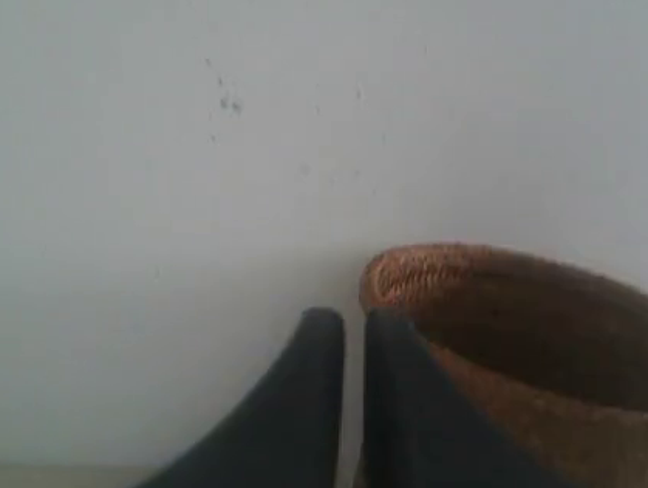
By my estimate, the point at (217, 273) is 61 cm from the camera.
The camera depth at the point at (416, 237) is 64 cm.
The distance of the point at (81, 149) from the point at (217, 273) is about 14 cm.
